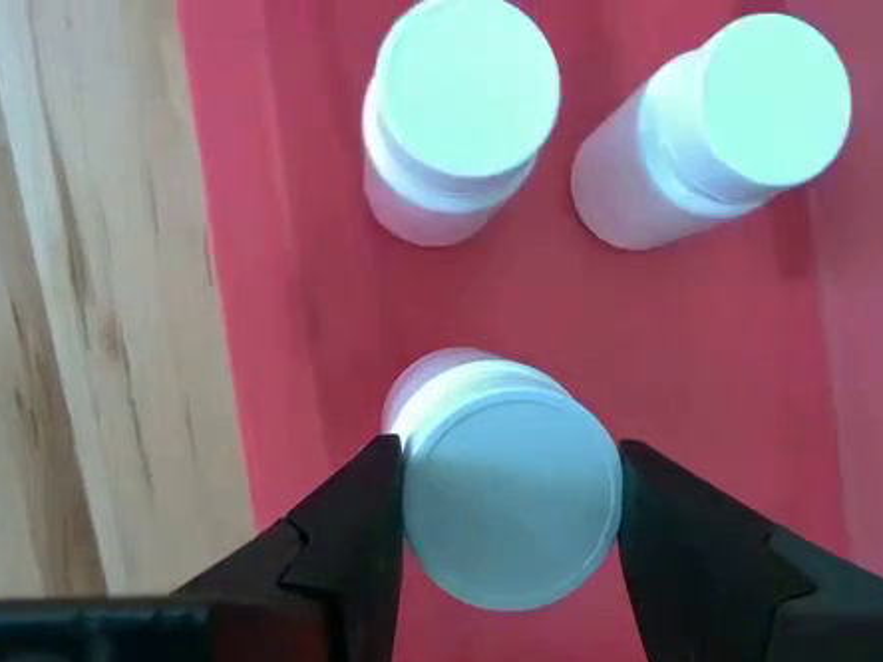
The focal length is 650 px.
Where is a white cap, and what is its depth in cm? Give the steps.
Pixel: (510, 474)
Edge pixels: (404, 500), (618, 465)
Size in pixels = √((618 - 404)² + (500 - 465)²) = 217 px
Real size ≈ 3.3 cm
Depth = focal length · real size / size in pixels = 650 · 3.3 / 217 = 9.9 cm
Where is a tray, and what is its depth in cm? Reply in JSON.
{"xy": [820, 348], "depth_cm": 21.3}
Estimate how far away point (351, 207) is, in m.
0.189
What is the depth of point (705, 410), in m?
0.207
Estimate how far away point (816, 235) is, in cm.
21.1
